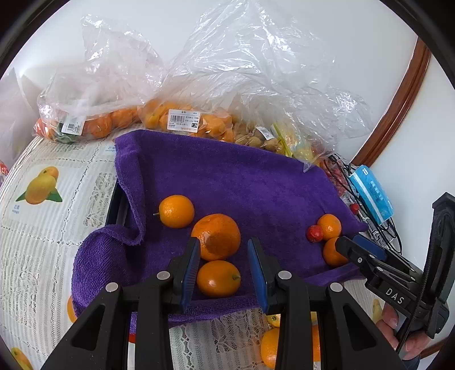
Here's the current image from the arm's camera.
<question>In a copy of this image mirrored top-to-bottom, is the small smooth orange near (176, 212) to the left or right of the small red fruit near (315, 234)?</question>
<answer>left</answer>
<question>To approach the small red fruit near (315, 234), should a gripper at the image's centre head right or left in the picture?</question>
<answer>right</answer>
